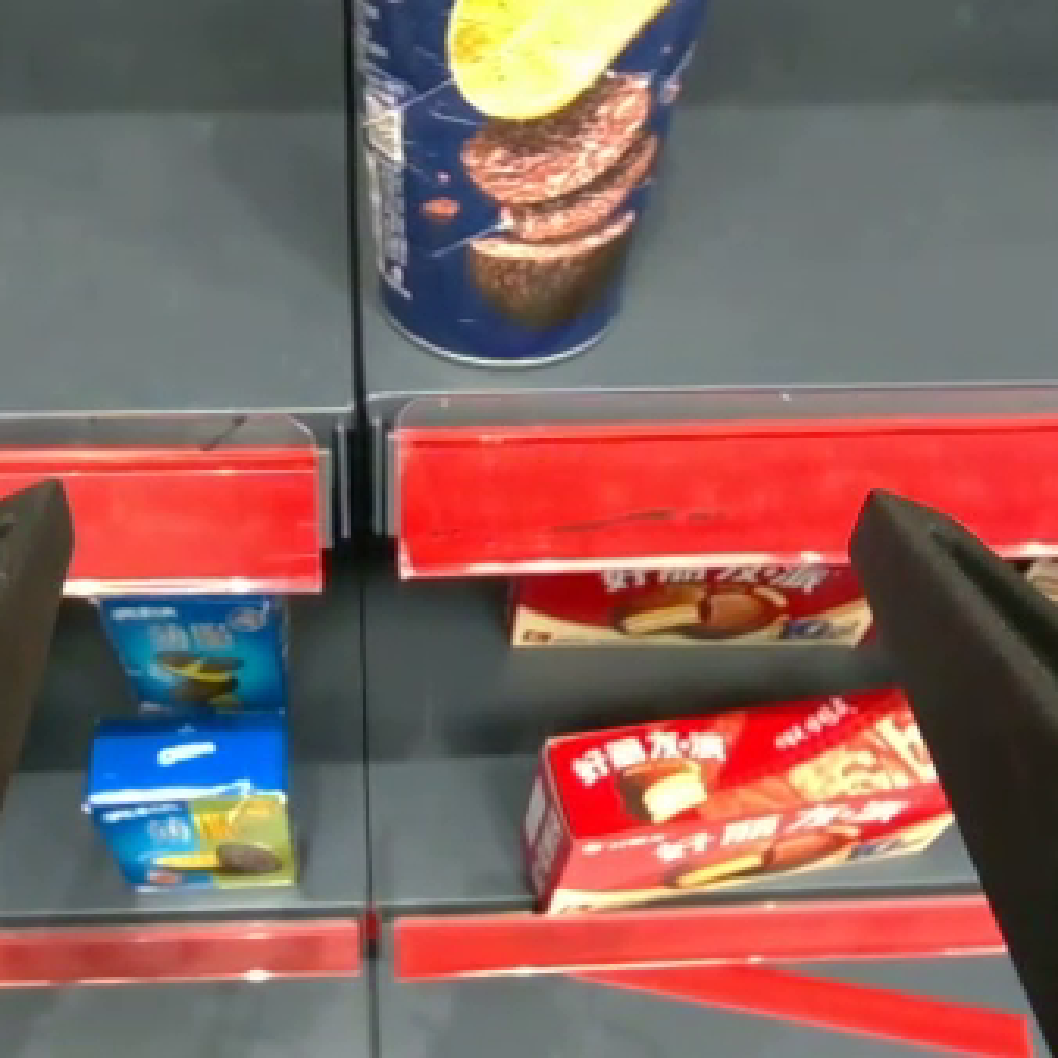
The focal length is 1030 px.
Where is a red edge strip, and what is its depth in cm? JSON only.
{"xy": [314, 946], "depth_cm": 54.9}
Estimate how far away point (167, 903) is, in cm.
54.6
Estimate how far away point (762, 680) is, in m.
0.621
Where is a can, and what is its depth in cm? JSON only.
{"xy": [514, 76], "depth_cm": 20.8}
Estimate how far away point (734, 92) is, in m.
0.332
